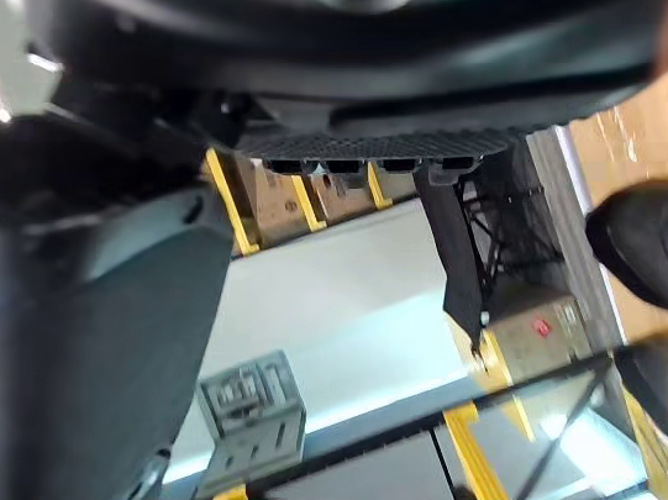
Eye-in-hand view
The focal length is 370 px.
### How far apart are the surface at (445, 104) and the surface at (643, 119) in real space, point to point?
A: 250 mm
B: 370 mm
B

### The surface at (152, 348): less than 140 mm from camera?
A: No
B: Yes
B

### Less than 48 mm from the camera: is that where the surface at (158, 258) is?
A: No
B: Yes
A

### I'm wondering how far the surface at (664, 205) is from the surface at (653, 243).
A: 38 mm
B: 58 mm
A

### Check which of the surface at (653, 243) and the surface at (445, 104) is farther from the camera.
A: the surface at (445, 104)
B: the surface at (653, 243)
B

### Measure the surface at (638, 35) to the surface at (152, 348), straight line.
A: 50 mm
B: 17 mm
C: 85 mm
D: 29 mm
C

